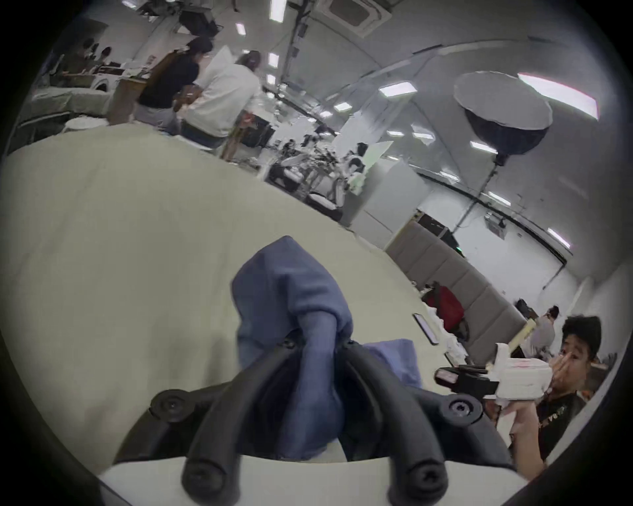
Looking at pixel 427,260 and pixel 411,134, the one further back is pixel 411,134.
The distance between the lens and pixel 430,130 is 545.2 centimeters.
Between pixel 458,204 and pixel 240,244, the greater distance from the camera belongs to pixel 458,204.
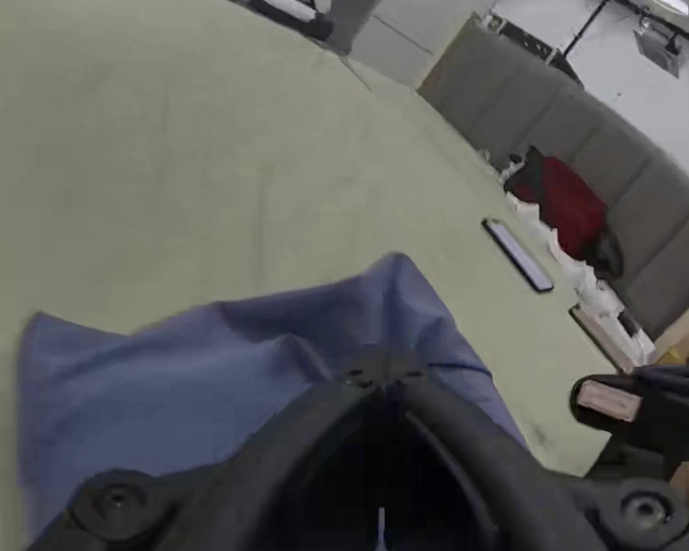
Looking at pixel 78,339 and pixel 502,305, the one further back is pixel 502,305.
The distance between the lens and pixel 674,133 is 407.7 centimeters.
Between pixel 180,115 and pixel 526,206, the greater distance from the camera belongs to pixel 526,206.
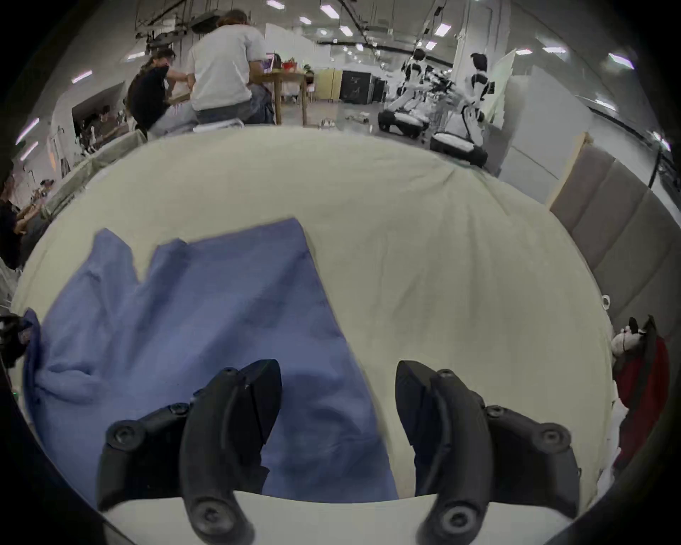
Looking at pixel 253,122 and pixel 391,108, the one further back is pixel 391,108.
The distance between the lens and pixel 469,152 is 168.1 centimeters.
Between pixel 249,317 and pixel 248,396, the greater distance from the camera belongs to pixel 249,317.
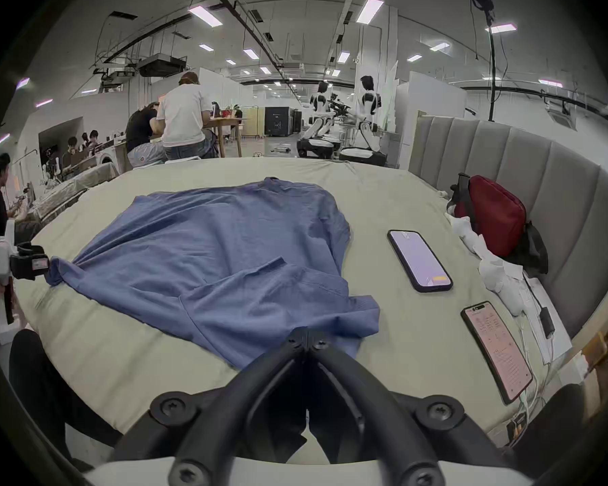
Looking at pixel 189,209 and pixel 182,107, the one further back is pixel 182,107.
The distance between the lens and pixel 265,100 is 596.2 centimeters.
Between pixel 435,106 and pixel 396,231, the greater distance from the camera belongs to pixel 435,106.
